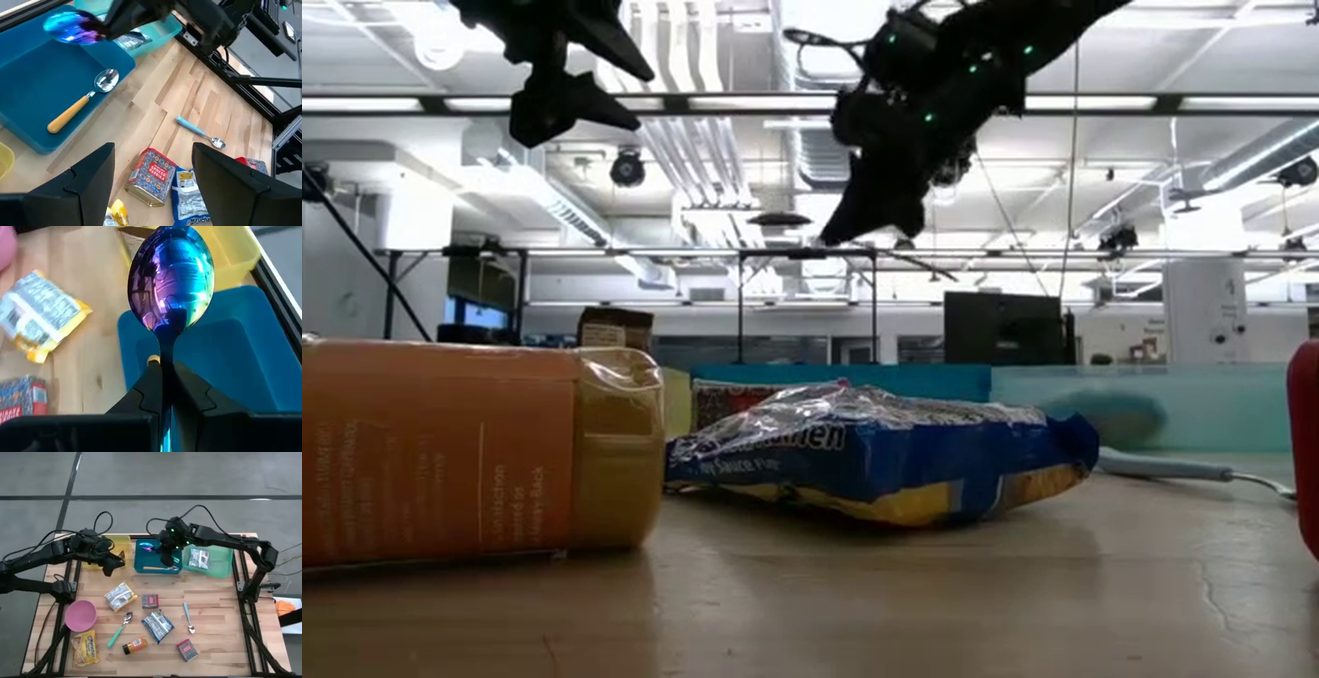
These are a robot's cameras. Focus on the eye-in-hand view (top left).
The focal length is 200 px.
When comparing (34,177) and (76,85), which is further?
(76,85)

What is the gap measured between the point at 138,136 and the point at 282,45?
94.0 centimetres

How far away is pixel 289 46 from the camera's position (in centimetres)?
102.4

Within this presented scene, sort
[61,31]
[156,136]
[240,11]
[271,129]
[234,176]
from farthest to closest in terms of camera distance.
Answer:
[271,129], [240,11], [156,136], [61,31], [234,176]

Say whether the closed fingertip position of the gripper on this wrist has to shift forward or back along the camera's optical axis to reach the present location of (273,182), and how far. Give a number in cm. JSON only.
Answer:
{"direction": "back", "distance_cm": 4.3}

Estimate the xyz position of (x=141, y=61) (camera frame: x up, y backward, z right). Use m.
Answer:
(0.133, -0.531, -0.026)

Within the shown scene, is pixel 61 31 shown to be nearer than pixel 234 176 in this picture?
No

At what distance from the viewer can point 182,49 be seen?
2.163 feet

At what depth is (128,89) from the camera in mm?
466

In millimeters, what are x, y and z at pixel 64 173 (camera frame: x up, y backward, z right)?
(-21, -68, -30)

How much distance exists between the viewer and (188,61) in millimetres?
643

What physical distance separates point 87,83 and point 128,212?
258mm

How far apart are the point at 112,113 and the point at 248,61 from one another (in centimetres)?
299.6

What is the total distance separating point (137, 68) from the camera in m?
0.513

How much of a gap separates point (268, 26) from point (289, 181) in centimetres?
180.6

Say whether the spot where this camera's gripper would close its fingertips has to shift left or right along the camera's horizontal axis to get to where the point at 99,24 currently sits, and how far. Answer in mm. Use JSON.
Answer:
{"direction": "left", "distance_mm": 59}

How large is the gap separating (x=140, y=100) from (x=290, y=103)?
10.183 ft

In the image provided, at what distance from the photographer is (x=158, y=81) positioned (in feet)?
1.740

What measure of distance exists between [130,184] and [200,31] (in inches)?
9.98

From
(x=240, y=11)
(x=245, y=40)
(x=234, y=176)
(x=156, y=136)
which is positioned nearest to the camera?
(x=234, y=176)

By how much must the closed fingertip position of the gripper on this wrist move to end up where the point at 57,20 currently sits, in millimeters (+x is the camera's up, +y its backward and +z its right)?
(103, -67, -86)

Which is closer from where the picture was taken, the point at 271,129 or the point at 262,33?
the point at 271,129

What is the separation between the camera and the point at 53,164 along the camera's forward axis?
0.315m

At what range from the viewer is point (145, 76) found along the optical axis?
513mm

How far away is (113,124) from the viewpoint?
0.406 metres

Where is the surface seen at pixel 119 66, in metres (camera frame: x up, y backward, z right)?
(0.102, -0.441, -0.070)

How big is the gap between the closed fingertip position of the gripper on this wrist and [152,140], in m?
0.331
